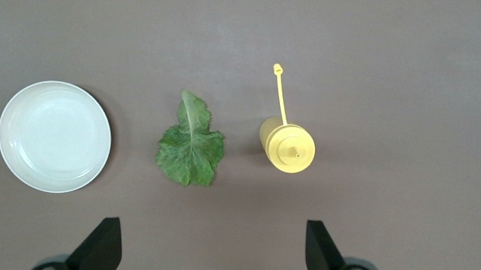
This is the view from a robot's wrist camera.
The gripper won't move. Which way, right or left in this image, does the leaf have to travel to get in line with it?
right

In terms of the image's left and right, which way does the leaf go to reach the yellow squeeze bottle?
right

